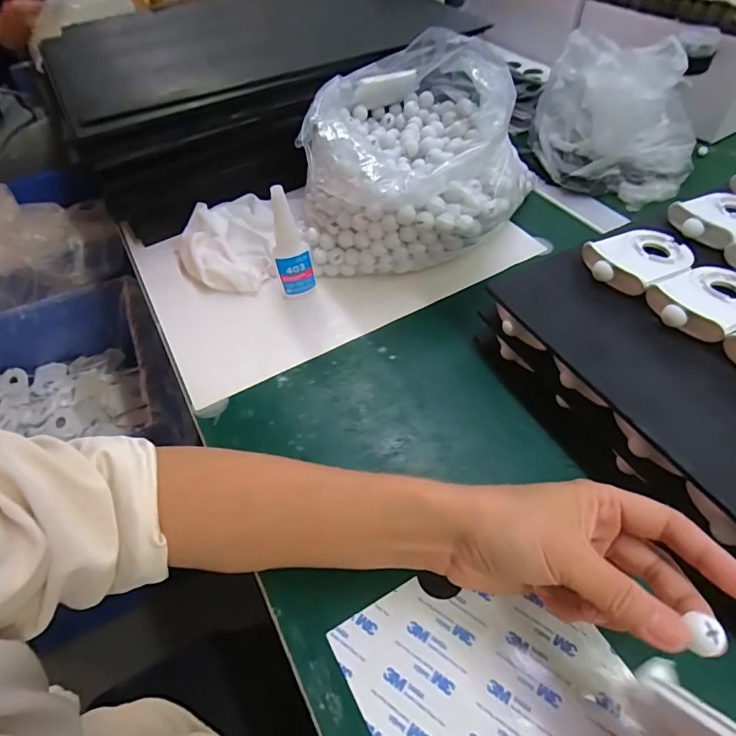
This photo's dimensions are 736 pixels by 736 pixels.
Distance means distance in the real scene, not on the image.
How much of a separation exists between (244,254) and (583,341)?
0.330 metres

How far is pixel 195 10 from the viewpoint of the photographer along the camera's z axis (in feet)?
2.334

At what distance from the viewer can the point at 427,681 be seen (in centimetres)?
26.1

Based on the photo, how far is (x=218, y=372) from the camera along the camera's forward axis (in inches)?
15.93

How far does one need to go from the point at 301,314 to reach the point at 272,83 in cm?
26.9

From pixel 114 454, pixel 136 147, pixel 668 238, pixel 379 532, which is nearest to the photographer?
pixel 379 532

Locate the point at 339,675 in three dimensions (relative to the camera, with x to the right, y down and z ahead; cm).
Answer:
(-1.6, 17.3, 26.4)

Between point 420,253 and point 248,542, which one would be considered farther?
point 420,253

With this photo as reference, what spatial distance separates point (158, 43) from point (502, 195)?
50.9 cm

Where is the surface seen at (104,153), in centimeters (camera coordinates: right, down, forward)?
(-25.6, -20.8, 45.4)

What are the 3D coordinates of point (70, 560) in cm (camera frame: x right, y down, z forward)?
(-15.0, 9.7, 23.6)

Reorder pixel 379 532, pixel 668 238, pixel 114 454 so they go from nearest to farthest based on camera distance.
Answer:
pixel 379 532
pixel 114 454
pixel 668 238

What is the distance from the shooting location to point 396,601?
0.287m

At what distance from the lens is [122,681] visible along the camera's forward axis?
470mm

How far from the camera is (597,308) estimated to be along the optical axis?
35.3 centimetres

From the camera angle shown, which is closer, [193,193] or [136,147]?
[136,147]

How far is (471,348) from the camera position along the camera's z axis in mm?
418

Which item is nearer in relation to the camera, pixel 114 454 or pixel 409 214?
pixel 114 454

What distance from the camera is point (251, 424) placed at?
1.232 feet

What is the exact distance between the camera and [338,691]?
260 mm

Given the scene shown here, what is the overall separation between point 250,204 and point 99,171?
0.516 ft

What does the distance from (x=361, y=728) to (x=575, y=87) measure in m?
0.633

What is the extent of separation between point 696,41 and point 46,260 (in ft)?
3.667
